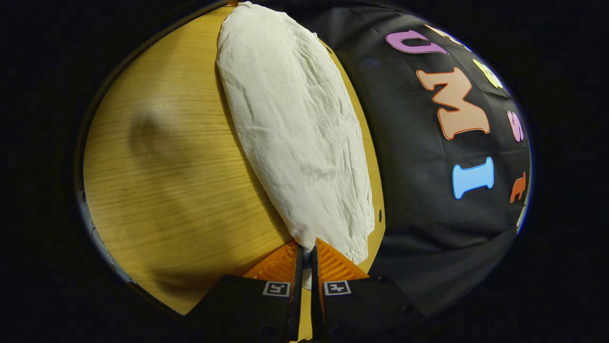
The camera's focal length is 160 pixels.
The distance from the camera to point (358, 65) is 59.1cm.
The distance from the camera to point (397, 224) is 62.1cm.
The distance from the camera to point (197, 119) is 7.4cm.
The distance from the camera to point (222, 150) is 9.0cm.
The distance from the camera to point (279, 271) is 7.6cm.
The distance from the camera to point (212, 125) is 8.3cm.
